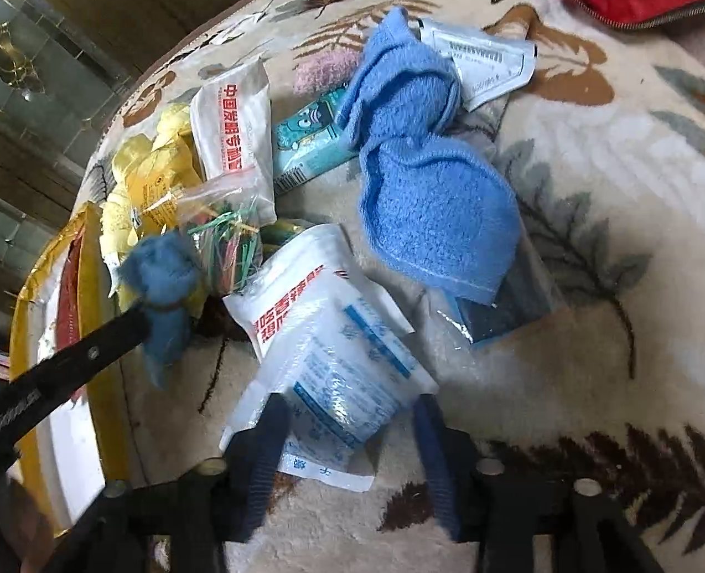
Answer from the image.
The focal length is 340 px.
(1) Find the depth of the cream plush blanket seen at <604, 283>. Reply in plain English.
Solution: The camera is 0.115 m from the cream plush blanket seen at <604, 283>.
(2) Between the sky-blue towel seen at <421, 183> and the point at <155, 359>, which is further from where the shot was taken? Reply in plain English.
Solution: The point at <155, 359> is deeper.
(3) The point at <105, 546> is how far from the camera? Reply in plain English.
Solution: I'd estimate 0.042 m.
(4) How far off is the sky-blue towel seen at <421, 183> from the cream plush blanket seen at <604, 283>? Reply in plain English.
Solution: About 0.088 m, straight-line.
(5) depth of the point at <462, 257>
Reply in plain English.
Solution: Depth: 0.114 m.
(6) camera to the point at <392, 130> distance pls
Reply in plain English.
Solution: Roughly 0.135 m from the viewpoint.
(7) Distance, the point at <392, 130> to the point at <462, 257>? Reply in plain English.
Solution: Around 0.064 m.
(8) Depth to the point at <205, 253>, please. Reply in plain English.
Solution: Depth: 0.158 m.
